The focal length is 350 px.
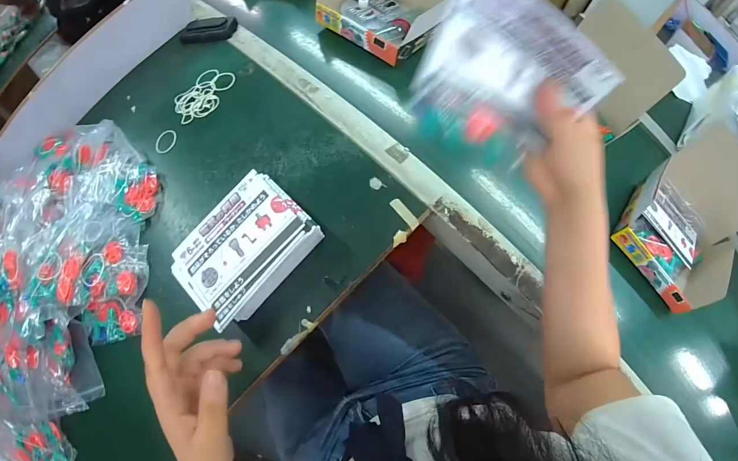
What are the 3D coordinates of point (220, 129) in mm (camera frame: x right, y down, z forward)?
(-211, -145, 453)

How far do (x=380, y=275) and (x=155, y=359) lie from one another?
44.5 cm

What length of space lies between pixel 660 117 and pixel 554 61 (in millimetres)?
535

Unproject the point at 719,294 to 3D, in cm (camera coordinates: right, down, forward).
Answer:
(47.1, 7.3, 29.2)

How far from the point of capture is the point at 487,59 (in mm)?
197

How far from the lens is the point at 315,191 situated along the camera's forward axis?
1.356 ft

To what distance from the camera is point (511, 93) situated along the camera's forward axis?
0.214m

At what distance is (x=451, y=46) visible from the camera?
0.188m

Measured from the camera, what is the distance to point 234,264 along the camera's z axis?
1.061 feet

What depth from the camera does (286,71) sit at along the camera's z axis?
18.69 inches

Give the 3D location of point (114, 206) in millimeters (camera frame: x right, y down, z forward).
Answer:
(-339, -40, 378)

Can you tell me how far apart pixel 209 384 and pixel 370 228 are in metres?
0.248

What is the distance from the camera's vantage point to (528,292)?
14.98 inches

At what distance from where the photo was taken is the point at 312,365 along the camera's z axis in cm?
64.8

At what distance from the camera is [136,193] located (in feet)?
1.301
